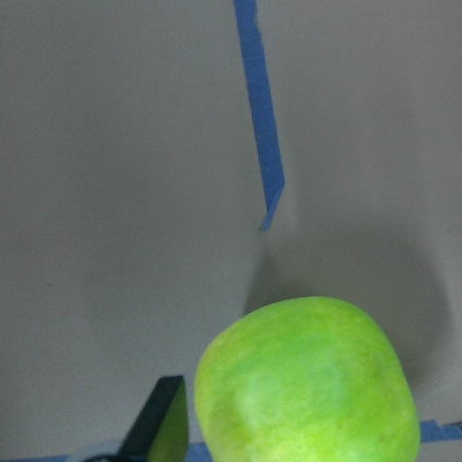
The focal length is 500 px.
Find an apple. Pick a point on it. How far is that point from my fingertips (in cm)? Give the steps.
Where the fingertips would meet: pixel (335, 387), depth ≈ 16.0 cm
Apple: pixel (301, 382), depth ≈ 17.3 cm
Forward = object depth − fingertip depth = 17.3 − 16.0 = 1.3 cm
Right of the fingertips ≈ -1.1 cm
Down from the fingertips ≈ 0.3 cm
Distance = √(forward² + right² + down²) = √(1.3² + (-1.1)² + 0.3²) = 1.7 cm
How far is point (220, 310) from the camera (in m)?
0.22
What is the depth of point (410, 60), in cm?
20.6
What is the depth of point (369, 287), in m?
0.21
